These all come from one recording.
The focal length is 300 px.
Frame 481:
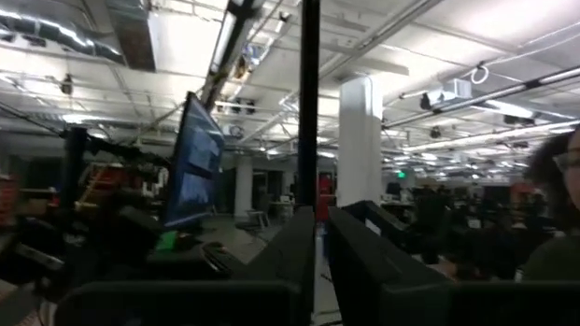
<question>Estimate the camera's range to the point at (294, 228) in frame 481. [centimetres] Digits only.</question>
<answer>8</answer>
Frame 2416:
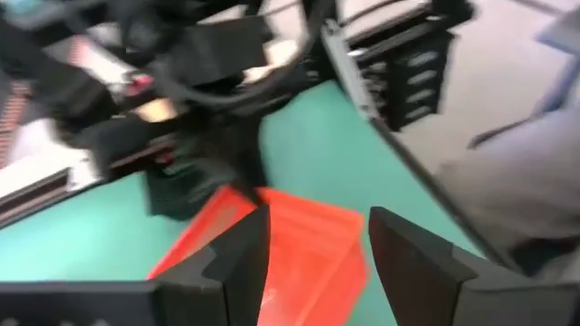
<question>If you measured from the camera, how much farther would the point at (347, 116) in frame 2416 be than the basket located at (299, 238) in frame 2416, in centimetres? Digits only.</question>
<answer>20</answer>
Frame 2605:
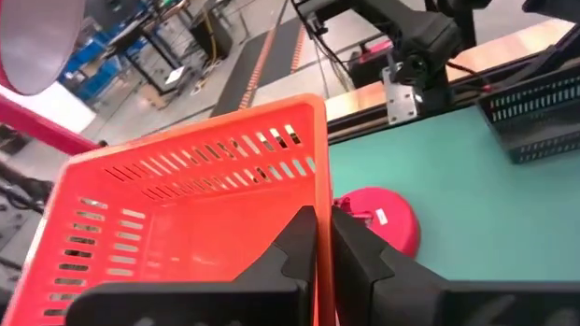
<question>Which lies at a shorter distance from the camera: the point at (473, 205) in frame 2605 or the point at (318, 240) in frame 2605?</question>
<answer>point at (318, 240) in frame 2605</answer>
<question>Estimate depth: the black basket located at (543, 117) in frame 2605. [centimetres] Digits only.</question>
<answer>41</answer>
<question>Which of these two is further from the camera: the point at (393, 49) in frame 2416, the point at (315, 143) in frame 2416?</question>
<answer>point at (393, 49) in frame 2416</answer>
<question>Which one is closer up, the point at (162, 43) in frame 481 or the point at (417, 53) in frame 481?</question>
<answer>point at (417, 53) in frame 481</answer>
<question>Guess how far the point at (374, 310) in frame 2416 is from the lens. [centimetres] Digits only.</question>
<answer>27</answer>
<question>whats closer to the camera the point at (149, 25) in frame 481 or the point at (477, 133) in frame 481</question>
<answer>point at (149, 25) in frame 481</answer>
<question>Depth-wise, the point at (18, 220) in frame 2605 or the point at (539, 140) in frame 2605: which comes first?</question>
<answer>point at (539, 140) in frame 2605</answer>
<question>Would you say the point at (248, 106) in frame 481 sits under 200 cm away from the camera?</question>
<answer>No</answer>
